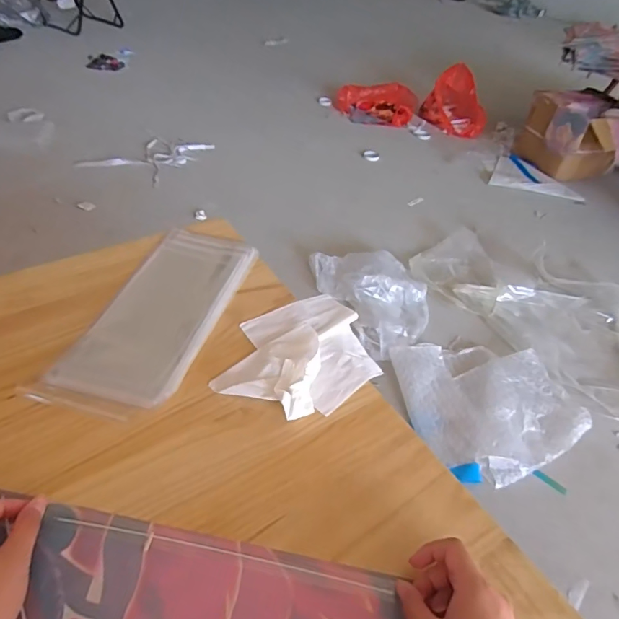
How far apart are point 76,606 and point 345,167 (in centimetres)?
196.6

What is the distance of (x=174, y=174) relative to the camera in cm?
191.7

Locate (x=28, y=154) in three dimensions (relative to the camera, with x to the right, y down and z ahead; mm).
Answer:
(-1196, -659, 1895)

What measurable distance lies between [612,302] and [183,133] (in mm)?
1928

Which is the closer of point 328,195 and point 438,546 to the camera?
point 438,546

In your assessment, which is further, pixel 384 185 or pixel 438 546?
pixel 384 185

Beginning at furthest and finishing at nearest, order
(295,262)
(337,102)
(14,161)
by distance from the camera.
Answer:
(337,102) → (14,161) → (295,262)

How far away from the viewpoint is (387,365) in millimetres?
1237

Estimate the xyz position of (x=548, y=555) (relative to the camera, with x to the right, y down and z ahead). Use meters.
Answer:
(0.502, 0.517, 0.934)

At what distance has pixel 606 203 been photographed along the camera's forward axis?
1925 mm

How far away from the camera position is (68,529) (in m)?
0.43

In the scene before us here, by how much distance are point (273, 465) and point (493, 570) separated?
0.800 ft

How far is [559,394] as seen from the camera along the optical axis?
1.19 m

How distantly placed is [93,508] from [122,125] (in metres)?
2.17

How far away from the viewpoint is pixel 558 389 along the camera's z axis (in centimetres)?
120.0

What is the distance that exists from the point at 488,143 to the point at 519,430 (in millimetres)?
1586

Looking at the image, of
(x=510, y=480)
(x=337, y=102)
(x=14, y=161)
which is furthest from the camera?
(x=337, y=102)

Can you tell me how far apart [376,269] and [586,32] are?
5.413 feet

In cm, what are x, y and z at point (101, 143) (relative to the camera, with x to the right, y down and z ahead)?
(-94.9, -75.8, 203.0)

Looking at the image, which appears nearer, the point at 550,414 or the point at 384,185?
the point at 550,414

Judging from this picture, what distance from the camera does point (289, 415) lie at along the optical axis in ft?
1.72

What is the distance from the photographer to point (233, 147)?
2138mm

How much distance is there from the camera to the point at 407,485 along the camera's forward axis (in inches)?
19.32
